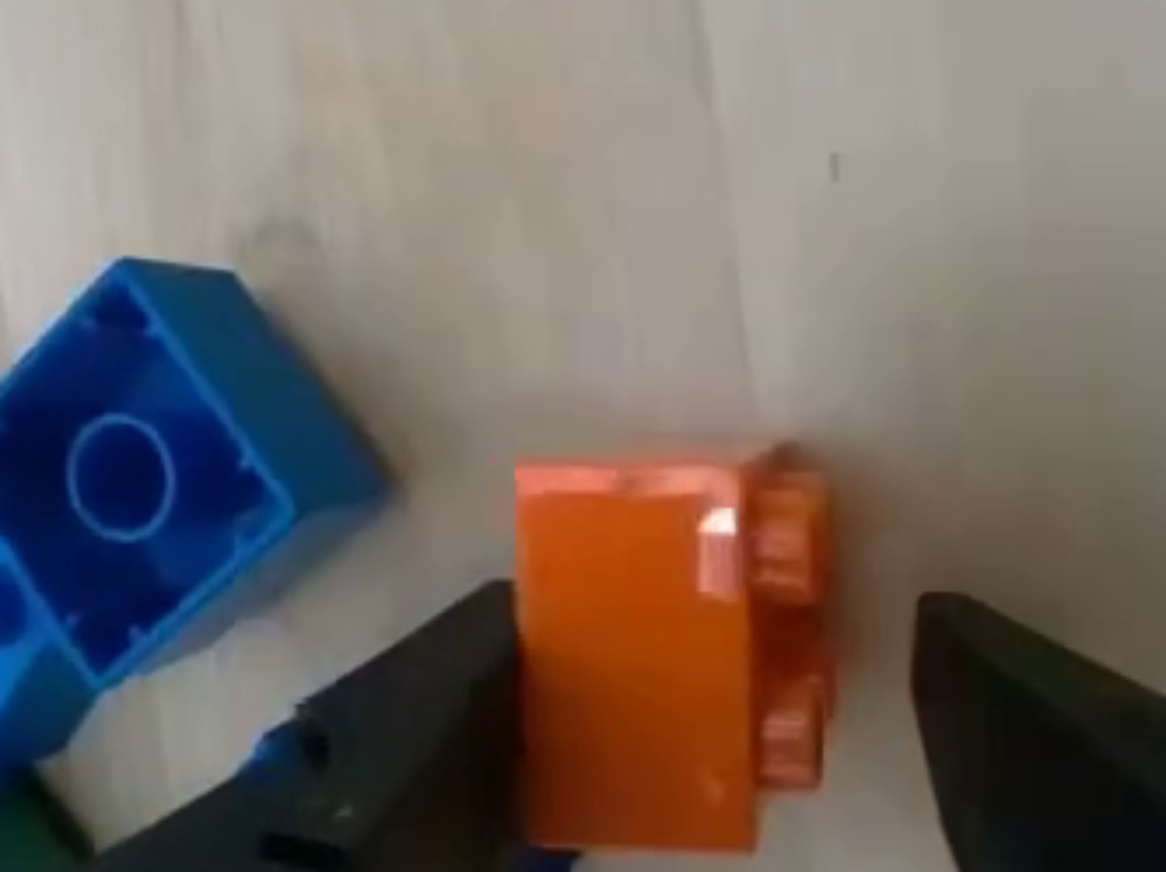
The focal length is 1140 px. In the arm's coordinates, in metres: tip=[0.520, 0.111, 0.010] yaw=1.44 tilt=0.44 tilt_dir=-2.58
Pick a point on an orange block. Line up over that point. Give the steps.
Orange block: at (646, 660)
Going straight down, the gripper lands at: (740, 646)
Error right in the picture ≈ -0.003 m
Error up in the picture ≈ 0.003 m
Picture right, in the arm's axes = (cos(yaw), sin(yaw)) = (cos(1.44), sin(1.44)) = (0.130, 0.991)
Picture up, in the arm's axes = (-sin(yaw), cos(yaw)) = (-0.991, 0.130)
Move = error right × picture right + error up × picture up = -0.003 × (0.130, 0.991) + 0.003 × (-0.991, 0.130) = (-0.003, -0.003) m
Target = tip + move = (0.520, 0.111) + (-0.003, -0.003) = (0.517, 0.108) m
Length of the move = √((-0.003)² + (-0.003)²) = 0.004 m
Lined up to begin with (within 0.02 m)? 0.004 < 0.02, so yes
